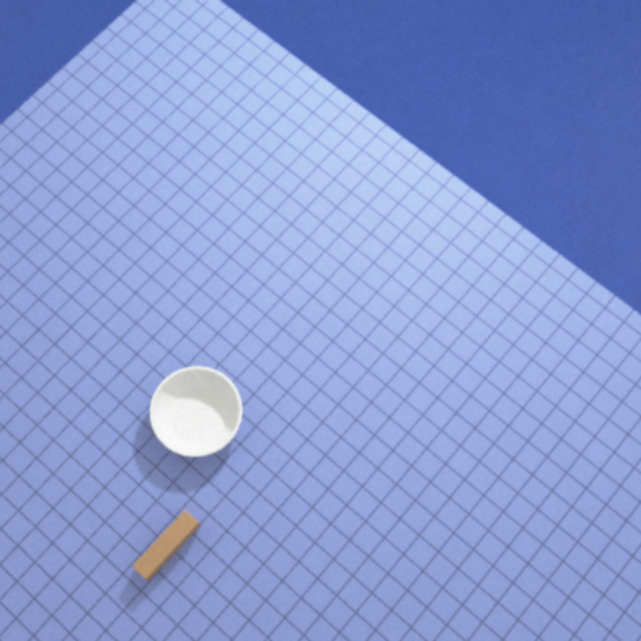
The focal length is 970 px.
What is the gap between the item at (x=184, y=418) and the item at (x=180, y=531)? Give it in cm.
4.9

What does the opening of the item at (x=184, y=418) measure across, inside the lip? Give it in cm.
8.3

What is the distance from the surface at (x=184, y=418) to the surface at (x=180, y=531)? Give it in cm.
11.4

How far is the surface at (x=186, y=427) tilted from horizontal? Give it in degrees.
0

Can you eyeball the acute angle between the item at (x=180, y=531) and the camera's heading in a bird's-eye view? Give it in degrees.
38

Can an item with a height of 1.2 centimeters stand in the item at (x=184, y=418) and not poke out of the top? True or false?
True.

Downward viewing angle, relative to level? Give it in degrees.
71

